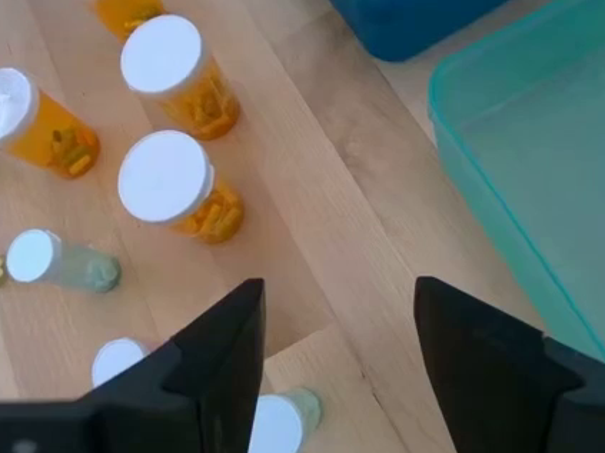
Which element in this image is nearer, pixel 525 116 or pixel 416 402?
pixel 416 402

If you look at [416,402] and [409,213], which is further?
[409,213]

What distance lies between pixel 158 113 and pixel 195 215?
100 millimetres

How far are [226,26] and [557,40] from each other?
0.632 ft

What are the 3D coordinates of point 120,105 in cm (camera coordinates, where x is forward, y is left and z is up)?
(30.1, 11.9, 8.0)

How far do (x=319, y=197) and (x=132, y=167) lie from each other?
3.90 inches

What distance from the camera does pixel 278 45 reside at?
286 millimetres

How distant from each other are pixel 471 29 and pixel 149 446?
0.912 ft

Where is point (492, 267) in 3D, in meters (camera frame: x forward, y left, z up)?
(0.228, -0.094, -0.020)

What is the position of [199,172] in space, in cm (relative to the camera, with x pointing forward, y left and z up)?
(19.9, 4.4, 2.3)

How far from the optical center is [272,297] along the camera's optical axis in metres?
0.248

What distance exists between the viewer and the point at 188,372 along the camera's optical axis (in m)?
0.063

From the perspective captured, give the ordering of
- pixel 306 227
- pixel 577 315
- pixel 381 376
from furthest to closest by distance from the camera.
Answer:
pixel 306 227, pixel 381 376, pixel 577 315

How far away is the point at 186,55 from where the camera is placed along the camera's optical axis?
0.721ft

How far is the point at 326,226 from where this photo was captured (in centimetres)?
25.1

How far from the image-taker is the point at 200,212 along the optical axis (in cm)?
22.8

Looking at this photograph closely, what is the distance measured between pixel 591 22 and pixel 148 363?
0.798 feet

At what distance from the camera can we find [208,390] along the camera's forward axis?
0.061 metres

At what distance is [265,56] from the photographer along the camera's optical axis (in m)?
0.286

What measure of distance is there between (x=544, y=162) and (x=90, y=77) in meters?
0.286

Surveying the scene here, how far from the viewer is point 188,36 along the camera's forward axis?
22.2cm

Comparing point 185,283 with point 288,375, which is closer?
point 288,375

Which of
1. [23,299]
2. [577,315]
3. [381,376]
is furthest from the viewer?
[23,299]
